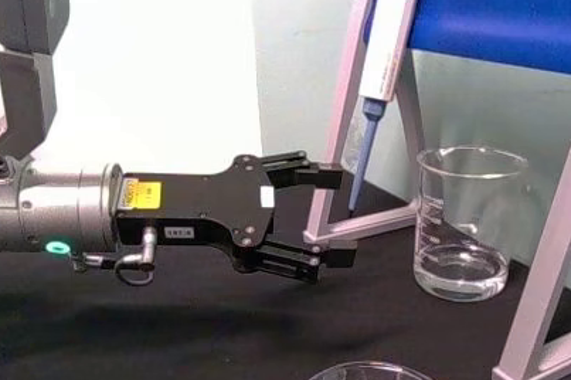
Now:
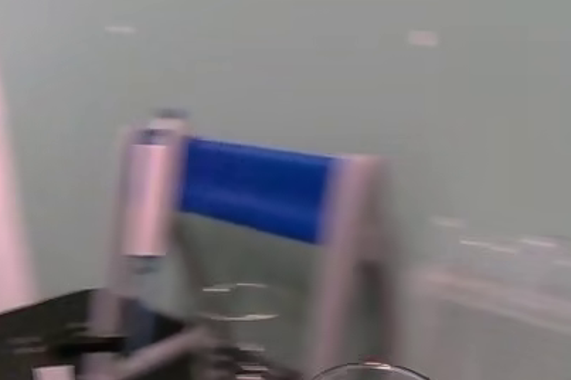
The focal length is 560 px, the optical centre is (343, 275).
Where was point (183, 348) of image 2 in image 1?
[396, 219]
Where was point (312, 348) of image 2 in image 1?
[553, 205]
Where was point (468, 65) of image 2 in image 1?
out of view
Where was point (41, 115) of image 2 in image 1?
out of view
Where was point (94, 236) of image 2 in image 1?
[322, 105]
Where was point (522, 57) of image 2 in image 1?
out of view
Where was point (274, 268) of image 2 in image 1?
[509, 136]
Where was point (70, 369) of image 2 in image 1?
[280, 193]
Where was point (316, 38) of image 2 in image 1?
out of view
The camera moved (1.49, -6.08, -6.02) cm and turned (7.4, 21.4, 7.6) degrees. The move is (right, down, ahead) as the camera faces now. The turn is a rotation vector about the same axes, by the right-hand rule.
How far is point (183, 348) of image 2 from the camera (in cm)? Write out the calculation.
In image 1: (396, 219)
Lens distortion: small
Corrected for the turn = (396, 219) rotated by (-7.4, -21.4, -7.6) degrees = (180, 299)
Parallax in y = 299 − 348 = -49 px
Pixels from centre = 299 − 275 = 24 px
Depth = (focal length × move down − pixels from centre × move ahead) ÷ parallax = (560 × (-6.08) − 24 × (-6.02)) ÷ (-49) = (-3404.8 − (-144.48)) ÷ (-49) = -3260.32 ÷ (-49) = 66.5 cm
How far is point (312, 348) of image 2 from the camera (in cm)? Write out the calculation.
In image 1: (553, 205)
Lens distortion: small
Corrected for the turn = (553, 205) rotated by (-7.4, -21.4, -7.6) degrees = (329, 269)
Parallax in y = 269 − 348 = -79 px
Pixels from centre = 269 − 275 = -6 px
Depth = (focal length × move down − pixels from centre × move ahead) ÷ parallax = (560 × (-6.08) − (-6) × (-6.02)) ÷ (-79) = (-3404.8 − 36.12) ÷ (-79) = -3440.92 ÷ (-79) = 43.6 cm
